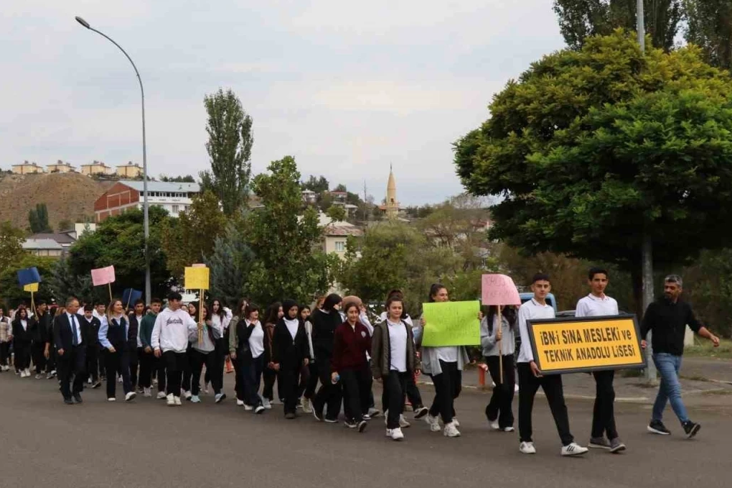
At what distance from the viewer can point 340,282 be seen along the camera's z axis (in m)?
30.1

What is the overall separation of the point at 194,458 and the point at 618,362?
4682mm

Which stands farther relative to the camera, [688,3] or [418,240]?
[418,240]

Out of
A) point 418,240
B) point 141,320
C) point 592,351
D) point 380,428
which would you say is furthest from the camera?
point 418,240

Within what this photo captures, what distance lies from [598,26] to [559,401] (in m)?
17.8

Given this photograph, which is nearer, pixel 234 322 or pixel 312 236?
pixel 234 322

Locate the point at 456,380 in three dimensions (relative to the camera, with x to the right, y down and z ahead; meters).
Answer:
(1.13, 1.70, 12.53)

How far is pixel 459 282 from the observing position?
1454 inches

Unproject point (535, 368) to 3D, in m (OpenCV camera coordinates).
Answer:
(1.75, 1.28, 10.39)

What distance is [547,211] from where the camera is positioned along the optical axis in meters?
18.6

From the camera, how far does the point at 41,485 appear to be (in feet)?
29.2

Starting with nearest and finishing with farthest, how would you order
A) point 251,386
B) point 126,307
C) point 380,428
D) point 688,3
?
point 380,428 < point 251,386 < point 126,307 < point 688,3

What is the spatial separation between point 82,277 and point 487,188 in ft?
127

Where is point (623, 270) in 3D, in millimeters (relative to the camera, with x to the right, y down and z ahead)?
(5596, 578, 21884)

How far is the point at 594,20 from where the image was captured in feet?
86.4

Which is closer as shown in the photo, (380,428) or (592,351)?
(592,351)

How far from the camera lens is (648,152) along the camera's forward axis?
54.7 ft

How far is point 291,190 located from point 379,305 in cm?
427

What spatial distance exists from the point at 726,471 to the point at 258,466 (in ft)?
14.4

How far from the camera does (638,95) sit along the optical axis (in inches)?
714

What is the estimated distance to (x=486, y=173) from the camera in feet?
63.7

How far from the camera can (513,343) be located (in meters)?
12.4

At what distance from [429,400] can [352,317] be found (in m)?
5.21
